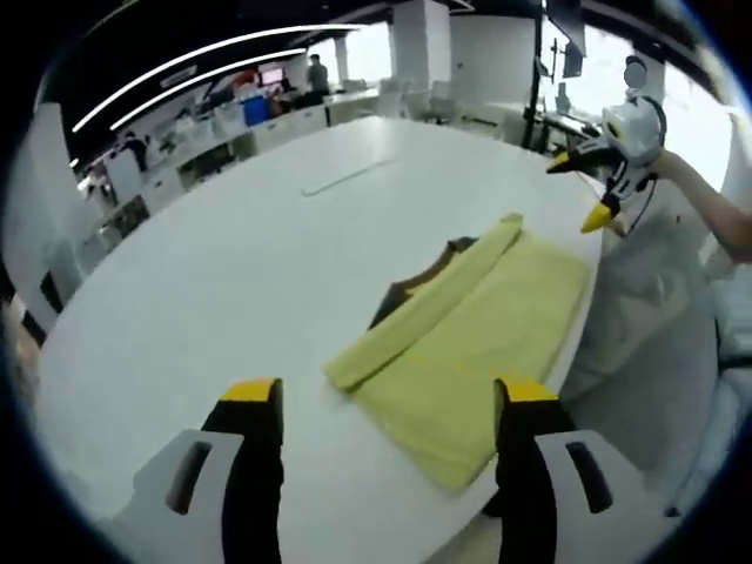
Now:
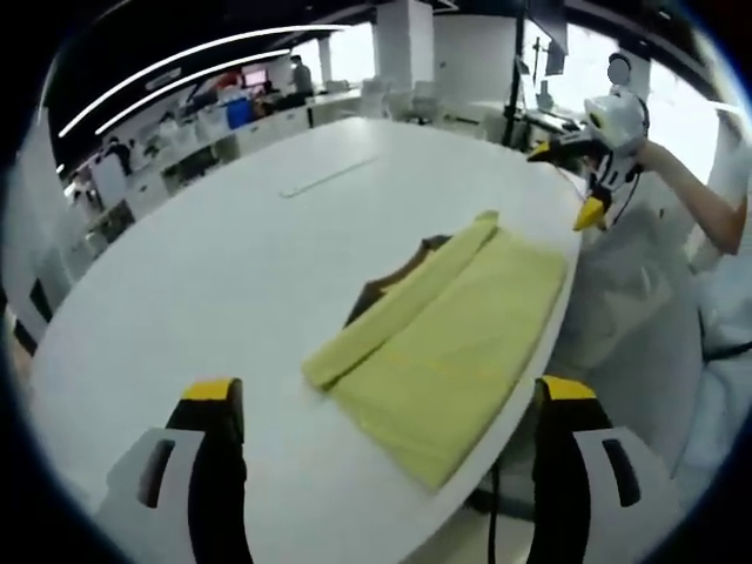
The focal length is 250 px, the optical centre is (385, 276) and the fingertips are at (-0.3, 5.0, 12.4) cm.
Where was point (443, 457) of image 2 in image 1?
[466, 462]
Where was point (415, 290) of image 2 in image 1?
[441, 293]
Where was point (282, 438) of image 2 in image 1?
[302, 441]
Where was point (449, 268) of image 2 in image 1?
[475, 271]
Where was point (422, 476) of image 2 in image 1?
[442, 480]
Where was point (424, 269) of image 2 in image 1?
[451, 272]
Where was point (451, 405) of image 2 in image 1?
[475, 410]
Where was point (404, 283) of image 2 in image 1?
[430, 286]
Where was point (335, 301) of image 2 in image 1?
[356, 302]
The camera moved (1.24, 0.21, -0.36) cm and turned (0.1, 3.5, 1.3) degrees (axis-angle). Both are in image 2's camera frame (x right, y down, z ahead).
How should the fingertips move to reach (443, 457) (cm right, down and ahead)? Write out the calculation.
Same point in image 1: (466, 462)
Lens distortion: too large to triangulate
Depth: about 17.1 cm
Right of the camera: about 5.0 cm
Down from the camera: about 15.8 cm
From the fingertips = (right, down, depth) - fingertips = (5.0, 15.8, 17.1) - (-0.3, 5.0, 12.4) = (5.3, 10.8, 4.7) cm
Would the fingertips close on that exact spot? no
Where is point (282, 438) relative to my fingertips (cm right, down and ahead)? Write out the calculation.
Same point in image 1: (302, 441)
Lens distortion: too large to triangulate
Depth: about 19.1 cm
Right of the camera: about -10.1 cm
Down from the camera: about 15.9 cm
From the fingertips = (right, down, depth) - fingertips = (-10.1, 15.9, 19.1) - (-0.3, 5.0, 12.4) = (-9.8, 10.9, 6.7) cm
Would the fingertips close on that exact spot? no
